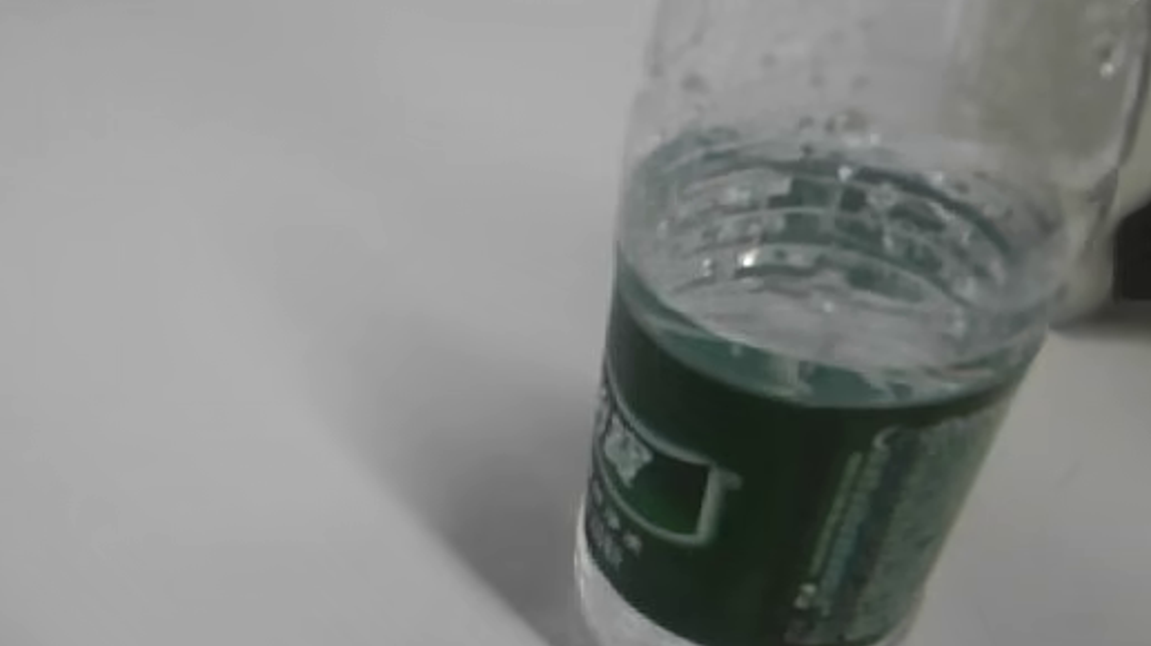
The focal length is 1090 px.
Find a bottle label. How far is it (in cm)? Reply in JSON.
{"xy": [766, 524], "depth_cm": 14.6}
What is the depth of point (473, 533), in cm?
21.8
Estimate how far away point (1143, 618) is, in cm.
20.4
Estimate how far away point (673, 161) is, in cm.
12.8
